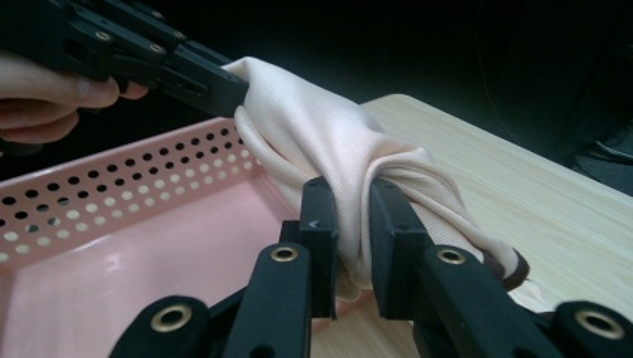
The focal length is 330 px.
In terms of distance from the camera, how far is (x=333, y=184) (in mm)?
97

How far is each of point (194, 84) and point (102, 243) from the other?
0.23 metres

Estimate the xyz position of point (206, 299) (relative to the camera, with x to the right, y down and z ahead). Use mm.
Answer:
(-83, 92, 247)

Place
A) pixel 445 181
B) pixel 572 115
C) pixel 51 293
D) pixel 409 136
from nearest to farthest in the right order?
pixel 445 181 < pixel 51 293 < pixel 409 136 < pixel 572 115

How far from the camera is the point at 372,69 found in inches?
50.53

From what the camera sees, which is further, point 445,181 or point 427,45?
point 427,45

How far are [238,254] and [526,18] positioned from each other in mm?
1366

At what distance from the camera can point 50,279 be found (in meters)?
0.28

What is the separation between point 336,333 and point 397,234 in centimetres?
19.2

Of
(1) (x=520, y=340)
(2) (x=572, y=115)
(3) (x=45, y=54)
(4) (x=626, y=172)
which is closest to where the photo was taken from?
(1) (x=520, y=340)

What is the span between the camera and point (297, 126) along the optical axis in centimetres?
10.9

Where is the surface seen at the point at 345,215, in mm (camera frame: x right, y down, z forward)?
(8, 11, 93)

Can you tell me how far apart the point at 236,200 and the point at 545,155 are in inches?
61.76

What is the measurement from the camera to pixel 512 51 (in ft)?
4.08

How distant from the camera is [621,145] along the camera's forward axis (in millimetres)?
1619

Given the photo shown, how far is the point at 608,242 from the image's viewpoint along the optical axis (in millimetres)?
284

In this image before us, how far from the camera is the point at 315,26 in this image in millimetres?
1065

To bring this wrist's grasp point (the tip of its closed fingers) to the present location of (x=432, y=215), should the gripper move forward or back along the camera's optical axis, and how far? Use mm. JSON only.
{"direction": "back", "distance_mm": 18}

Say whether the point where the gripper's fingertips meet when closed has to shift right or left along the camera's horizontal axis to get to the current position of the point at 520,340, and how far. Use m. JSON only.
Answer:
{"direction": "right", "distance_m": 0.019}

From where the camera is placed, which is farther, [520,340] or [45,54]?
[45,54]

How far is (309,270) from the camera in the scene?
0.206ft

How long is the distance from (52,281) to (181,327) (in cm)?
31.4

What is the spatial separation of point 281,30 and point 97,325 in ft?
3.15

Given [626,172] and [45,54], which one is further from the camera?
[626,172]

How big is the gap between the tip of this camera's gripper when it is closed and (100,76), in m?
0.13

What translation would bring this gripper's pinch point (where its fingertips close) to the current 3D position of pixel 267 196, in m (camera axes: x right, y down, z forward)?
(-0.060, 0.012, 0.231)

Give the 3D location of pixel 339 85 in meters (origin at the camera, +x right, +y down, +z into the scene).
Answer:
(0.090, -0.355, 1.238)
